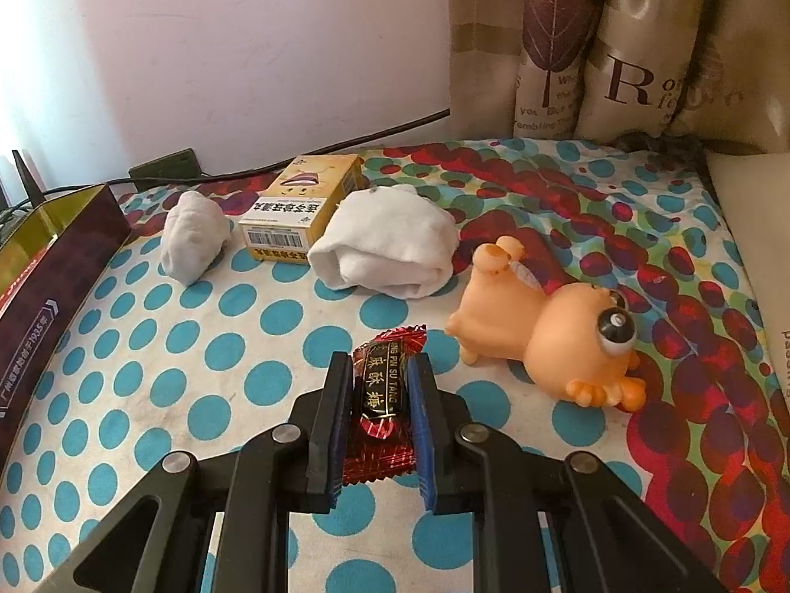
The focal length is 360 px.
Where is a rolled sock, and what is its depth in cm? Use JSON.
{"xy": [386, 242], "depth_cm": 16.3}
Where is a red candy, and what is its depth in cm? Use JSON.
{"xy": [380, 401], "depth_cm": 10.5}
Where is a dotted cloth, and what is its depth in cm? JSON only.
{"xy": [239, 355], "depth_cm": 17.0}
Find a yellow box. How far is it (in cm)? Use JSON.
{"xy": [302, 210], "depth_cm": 20.1}
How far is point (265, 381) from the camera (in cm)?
15.8
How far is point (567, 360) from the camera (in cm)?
10.5
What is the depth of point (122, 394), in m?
0.16
